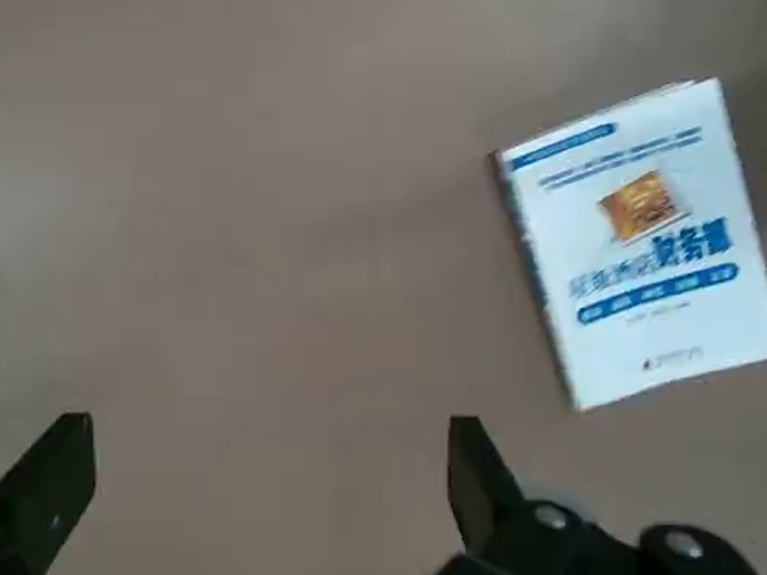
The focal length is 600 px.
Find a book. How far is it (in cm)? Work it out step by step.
Pixel: (643, 246)
Edge pixels: (602, 111), (678, 379)
Size in the image = sqrt((678 - 602)^2 + (379 - 111)^2) = 279 px
Real size ≈ 24.0 cm
Distance from the camera = focal length * real size / size in the image = 600 * 24.0 / 279 = 51.6 cm
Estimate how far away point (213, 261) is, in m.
0.485
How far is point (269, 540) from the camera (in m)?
0.520
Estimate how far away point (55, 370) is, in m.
0.482
